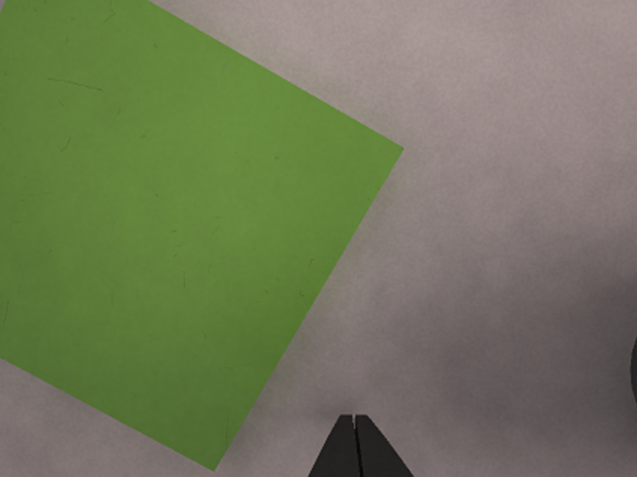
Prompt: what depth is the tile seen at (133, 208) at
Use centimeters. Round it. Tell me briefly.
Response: I'd estimate 14 cm.

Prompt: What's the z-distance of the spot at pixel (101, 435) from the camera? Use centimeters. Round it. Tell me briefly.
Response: Looks like 16 cm.

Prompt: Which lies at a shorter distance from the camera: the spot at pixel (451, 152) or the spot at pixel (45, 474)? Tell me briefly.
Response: It looks like the spot at pixel (451, 152) is nearer.

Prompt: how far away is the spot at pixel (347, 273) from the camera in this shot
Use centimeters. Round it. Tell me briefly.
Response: Roughly 14 cm.

